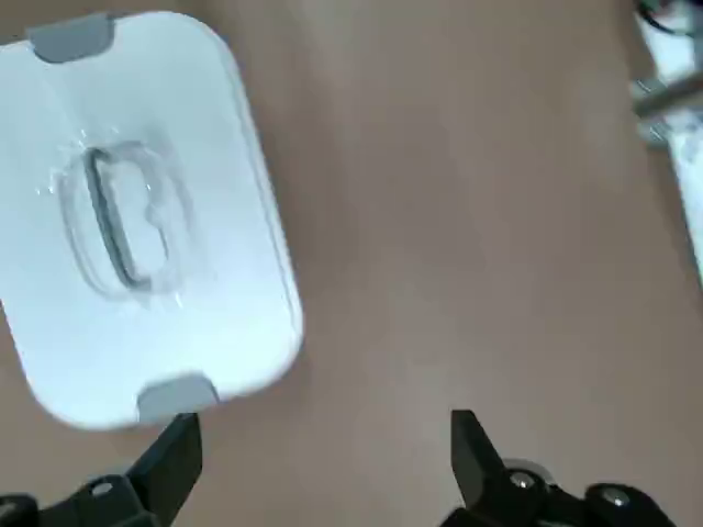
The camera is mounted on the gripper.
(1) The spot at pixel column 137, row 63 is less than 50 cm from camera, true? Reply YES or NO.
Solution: YES
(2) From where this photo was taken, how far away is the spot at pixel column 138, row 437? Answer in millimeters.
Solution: 359
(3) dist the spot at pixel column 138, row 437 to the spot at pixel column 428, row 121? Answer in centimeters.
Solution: 37.0
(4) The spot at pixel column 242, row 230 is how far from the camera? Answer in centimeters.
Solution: 35.1
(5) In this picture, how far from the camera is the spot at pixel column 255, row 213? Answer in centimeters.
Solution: 35.2
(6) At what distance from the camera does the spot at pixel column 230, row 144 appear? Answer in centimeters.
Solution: 34.9
